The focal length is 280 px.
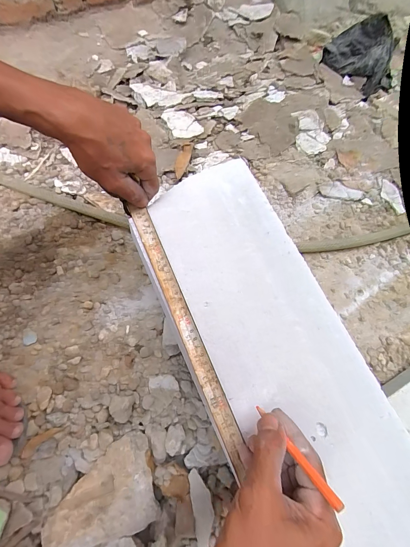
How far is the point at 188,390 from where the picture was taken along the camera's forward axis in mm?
453

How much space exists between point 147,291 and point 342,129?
0.60 meters

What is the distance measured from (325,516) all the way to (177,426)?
0.26m

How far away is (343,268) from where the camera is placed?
0.54m

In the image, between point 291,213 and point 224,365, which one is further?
point 291,213

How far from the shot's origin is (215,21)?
0.91 meters

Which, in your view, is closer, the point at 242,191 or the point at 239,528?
the point at 239,528

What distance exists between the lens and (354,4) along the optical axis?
92.9cm

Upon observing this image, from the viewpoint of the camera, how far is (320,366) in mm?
344

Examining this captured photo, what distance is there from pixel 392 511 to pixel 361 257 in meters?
0.40

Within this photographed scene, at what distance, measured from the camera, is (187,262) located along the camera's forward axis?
1.203ft

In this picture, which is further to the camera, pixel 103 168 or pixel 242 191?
pixel 242 191

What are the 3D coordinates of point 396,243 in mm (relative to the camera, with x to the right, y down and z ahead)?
(391, -61, 574)

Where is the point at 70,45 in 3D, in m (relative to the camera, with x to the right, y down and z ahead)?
(-0.410, -0.693, 0.854)

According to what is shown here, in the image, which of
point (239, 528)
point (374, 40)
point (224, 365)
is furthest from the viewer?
point (374, 40)

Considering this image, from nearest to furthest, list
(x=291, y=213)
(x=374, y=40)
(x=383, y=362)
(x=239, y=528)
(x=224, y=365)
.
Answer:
(x=239, y=528) → (x=224, y=365) → (x=383, y=362) → (x=291, y=213) → (x=374, y=40)

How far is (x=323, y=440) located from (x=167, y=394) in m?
0.23

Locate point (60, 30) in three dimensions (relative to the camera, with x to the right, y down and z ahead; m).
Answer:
(-0.433, -0.728, 0.843)

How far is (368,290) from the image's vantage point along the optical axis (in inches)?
20.63

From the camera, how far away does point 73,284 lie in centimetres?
51.2

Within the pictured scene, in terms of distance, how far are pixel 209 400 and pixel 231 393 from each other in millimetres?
27

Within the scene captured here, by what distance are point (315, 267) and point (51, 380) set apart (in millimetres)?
504

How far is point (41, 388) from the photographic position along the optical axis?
0.45 meters
